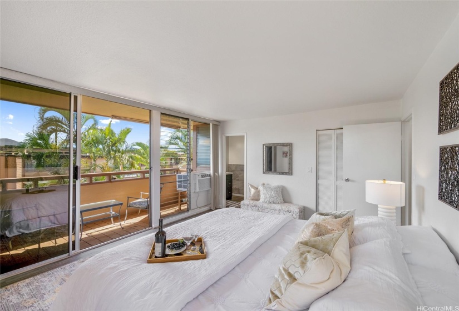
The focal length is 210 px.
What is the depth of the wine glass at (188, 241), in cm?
191.3
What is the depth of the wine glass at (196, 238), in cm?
219.5
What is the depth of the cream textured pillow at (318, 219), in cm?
205.3
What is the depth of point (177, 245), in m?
1.802
